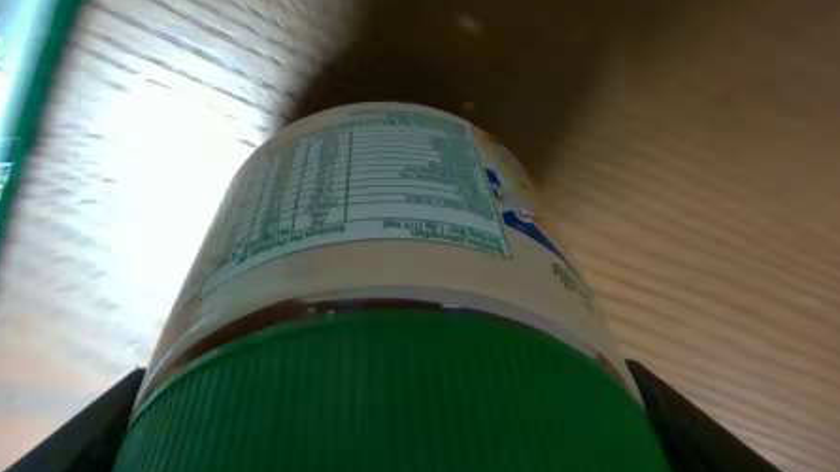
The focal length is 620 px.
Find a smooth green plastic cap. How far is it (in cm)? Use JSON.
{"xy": [380, 423], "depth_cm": 5.3}
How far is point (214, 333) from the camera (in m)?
0.067
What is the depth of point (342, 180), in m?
0.083
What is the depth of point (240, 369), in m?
0.061
